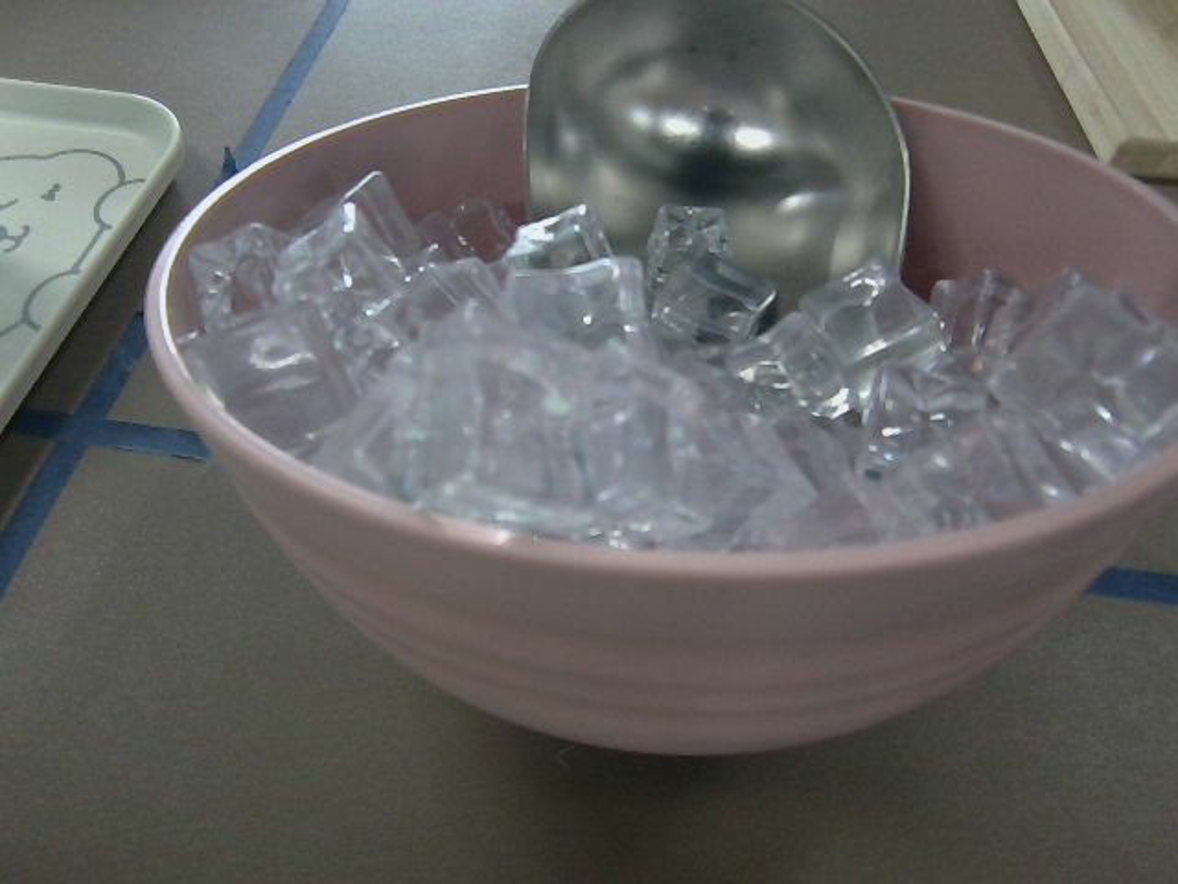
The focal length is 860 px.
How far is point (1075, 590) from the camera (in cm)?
13.6
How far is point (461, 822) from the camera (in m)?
0.198
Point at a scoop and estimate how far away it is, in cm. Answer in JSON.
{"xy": [718, 129], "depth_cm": 21.3}
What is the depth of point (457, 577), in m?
0.115
